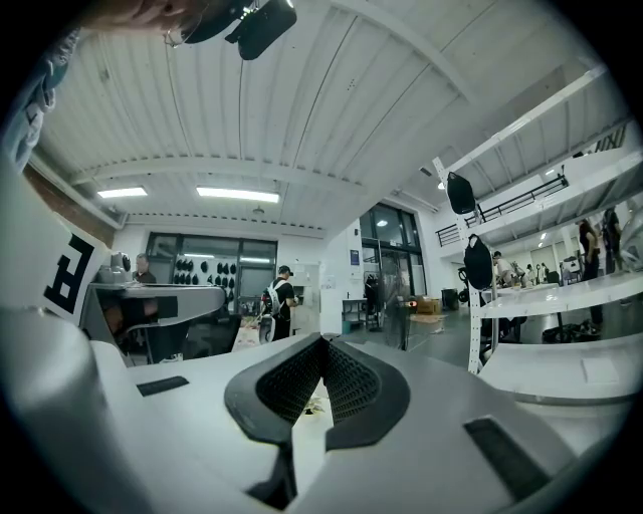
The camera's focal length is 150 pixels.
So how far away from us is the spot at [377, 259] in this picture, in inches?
About 193.9 inches
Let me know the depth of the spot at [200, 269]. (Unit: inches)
About 118.7 inches
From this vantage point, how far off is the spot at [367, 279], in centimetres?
About 426.1 centimetres
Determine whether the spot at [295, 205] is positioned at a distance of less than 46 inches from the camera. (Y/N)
N
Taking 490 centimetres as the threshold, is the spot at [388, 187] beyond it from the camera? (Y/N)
N
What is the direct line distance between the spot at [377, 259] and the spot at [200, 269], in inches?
About 200.8 inches
